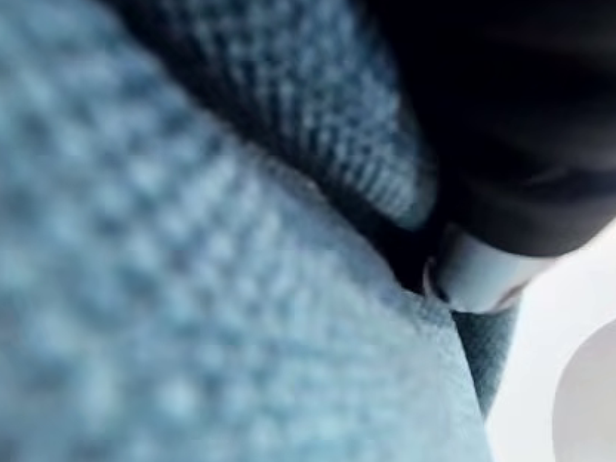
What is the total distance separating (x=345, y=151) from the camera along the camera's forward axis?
6.3 centimetres

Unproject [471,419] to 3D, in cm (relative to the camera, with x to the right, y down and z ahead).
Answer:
(3.1, 3.6, 8.4)

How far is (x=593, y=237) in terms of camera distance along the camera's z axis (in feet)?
0.21

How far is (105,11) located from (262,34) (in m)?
0.02

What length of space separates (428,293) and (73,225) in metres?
0.06

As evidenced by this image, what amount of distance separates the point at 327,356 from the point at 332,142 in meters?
0.03

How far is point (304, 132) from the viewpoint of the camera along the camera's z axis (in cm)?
6.0

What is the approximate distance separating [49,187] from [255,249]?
0.074ft

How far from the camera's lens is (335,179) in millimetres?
66

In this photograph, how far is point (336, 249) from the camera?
2.59 inches

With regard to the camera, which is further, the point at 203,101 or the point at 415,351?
the point at 415,351

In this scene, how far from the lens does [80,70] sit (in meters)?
0.04

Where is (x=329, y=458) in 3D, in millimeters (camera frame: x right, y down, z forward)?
(3, 27, 53)

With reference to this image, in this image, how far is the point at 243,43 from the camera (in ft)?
0.17

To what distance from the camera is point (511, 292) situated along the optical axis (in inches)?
3.01

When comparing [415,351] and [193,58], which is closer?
[193,58]

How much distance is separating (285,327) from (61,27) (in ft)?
0.13

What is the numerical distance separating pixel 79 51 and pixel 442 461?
75mm

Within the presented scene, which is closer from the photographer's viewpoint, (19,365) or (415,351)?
(19,365)

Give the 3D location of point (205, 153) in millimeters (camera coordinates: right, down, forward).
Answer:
(-12, -9, 52)

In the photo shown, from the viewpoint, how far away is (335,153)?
6.3 centimetres
